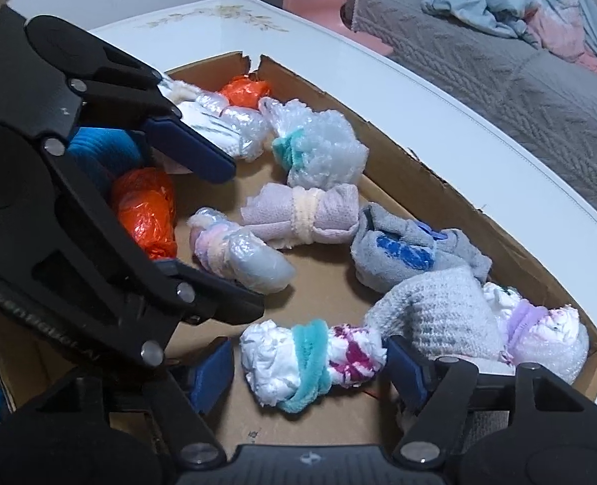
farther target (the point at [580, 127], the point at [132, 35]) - The point at [580, 127]
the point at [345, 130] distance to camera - 198 mm
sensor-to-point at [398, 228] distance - 177 mm
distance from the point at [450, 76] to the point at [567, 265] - 891 mm
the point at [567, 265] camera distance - 226 mm
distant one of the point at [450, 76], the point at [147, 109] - The point at [450, 76]
